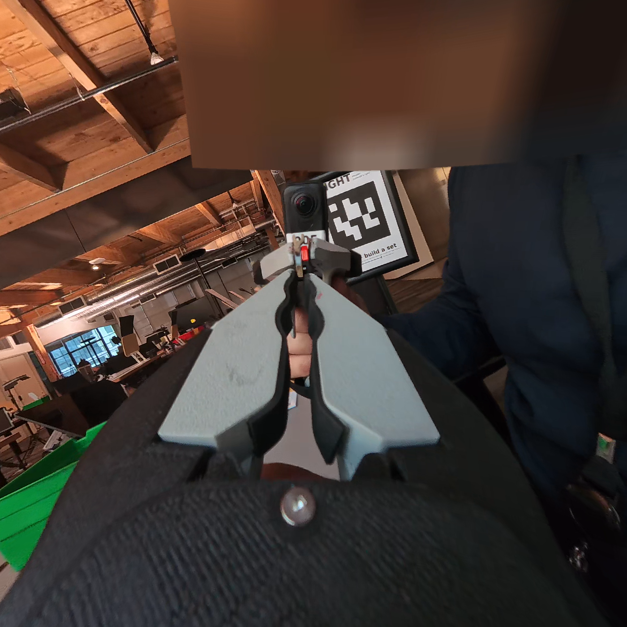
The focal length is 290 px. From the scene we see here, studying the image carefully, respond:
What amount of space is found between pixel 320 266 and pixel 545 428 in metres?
0.208

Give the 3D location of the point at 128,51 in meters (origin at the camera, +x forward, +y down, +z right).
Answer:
(2.494, -2.407, -1.706)

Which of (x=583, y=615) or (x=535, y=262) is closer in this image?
(x=583, y=615)

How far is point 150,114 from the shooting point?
3298mm

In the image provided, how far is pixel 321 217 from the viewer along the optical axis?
0.285 meters

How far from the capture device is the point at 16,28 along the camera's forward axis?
1.983m

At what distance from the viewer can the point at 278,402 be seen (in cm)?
7.3

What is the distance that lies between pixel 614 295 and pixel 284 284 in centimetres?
19.0

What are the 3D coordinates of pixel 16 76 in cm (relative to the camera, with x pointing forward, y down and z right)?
(227.4, -201.8, -252.8)

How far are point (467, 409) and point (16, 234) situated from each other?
526.2 cm

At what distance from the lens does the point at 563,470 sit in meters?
0.211

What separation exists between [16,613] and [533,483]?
0.977 feet

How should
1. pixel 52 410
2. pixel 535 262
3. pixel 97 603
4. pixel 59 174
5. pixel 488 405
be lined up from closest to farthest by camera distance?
pixel 97 603
pixel 535 262
pixel 488 405
pixel 52 410
pixel 59 174

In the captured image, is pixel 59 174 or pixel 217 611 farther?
pixel 59 174

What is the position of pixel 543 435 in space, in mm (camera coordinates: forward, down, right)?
(228, 90, 170)

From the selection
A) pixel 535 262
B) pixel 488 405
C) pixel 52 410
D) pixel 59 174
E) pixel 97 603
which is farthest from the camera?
pixel 59 174

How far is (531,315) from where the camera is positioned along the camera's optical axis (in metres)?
0.225

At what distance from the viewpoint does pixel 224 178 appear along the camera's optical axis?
3.874 meters

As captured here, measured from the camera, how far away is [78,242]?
3.647 m

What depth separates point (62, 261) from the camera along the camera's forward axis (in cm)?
365.6

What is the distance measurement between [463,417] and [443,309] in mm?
339

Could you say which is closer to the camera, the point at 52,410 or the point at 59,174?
the point at 52,410

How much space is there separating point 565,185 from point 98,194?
15.601ft
